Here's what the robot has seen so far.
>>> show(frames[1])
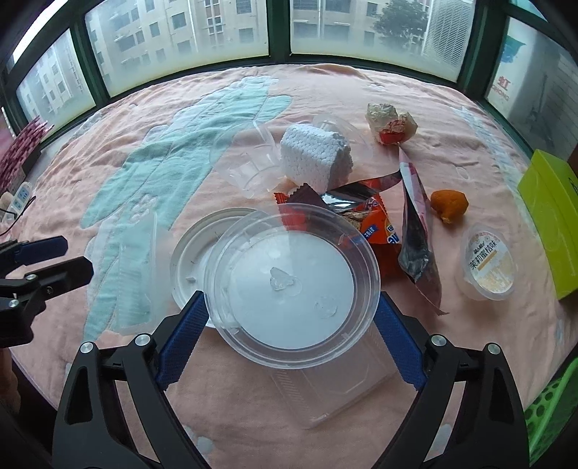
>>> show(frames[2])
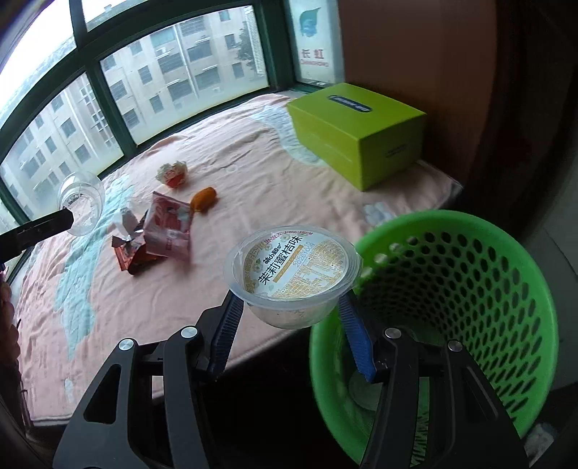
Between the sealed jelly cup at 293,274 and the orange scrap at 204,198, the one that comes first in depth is the sealed jelly cup.
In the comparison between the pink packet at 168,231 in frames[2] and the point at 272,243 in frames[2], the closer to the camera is the point at 272,243 in frames[2].
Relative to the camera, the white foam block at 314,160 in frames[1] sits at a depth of 15.9 centimeters.
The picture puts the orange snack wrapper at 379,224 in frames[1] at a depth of 14.5 centimeters.
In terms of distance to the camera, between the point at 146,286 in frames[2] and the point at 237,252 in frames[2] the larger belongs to the point at 146,286 in frames[2].
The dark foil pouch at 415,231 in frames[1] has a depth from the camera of 12.4 centimeters.
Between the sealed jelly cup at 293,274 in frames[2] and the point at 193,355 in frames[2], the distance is 6.4 centimeters.
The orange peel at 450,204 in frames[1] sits 17.5 centimeters from the camera.
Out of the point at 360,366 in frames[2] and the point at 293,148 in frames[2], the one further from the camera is the point at 293,148 in frames[2].
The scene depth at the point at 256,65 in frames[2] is 66.8 centimeters.
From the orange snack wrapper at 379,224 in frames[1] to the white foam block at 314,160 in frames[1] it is 6.6 centimeters.
